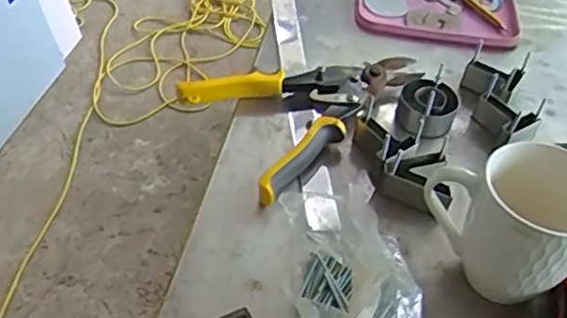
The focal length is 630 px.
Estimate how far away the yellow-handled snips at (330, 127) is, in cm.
59.4
